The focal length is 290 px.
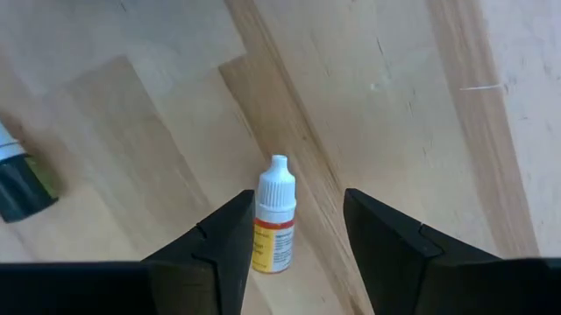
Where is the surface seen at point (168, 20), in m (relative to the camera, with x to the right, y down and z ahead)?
(-0.042, -0.052, 0.108)

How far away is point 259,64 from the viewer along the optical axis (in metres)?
0.113

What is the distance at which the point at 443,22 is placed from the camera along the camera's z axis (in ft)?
0.355

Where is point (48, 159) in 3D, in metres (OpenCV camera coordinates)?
(-0.100, 0.002, 0.123)

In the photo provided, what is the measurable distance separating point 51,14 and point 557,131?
0.687 ft

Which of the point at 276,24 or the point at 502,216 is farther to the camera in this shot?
the point at 502,216

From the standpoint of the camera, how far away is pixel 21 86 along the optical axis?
11.5 cm

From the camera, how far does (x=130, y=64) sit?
113 mm

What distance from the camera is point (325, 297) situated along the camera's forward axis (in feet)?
0.463

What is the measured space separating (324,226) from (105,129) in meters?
0.104

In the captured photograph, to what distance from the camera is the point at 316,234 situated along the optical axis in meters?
0.132

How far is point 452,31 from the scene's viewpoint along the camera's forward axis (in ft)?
0.358

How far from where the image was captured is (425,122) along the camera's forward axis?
11.8 cm

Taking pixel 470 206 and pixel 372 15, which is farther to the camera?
pixel 470 206

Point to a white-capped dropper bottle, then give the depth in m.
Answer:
(273,218), 0.111 m

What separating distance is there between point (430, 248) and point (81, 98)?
0.440ft

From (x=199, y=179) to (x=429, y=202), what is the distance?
0.104m
